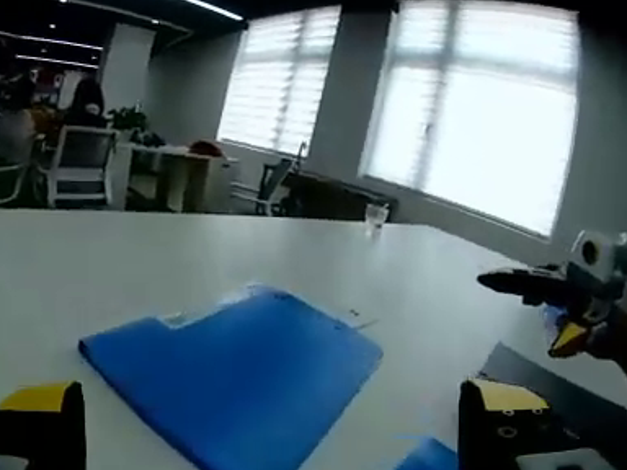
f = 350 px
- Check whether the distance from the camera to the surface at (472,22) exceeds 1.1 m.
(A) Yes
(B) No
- (A) Yes
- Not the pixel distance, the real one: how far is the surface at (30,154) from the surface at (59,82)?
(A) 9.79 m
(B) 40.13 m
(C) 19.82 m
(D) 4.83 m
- (D) 4.83 m
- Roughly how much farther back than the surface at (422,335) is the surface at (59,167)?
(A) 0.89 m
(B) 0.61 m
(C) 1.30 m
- (C) 1.30 m
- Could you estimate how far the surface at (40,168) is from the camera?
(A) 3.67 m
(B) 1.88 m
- (B) 1.88 m
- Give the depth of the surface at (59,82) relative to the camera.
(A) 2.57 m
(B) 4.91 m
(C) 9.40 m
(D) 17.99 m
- (B) 4.91 m
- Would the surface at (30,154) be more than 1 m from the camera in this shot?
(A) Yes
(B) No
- (A) Yes
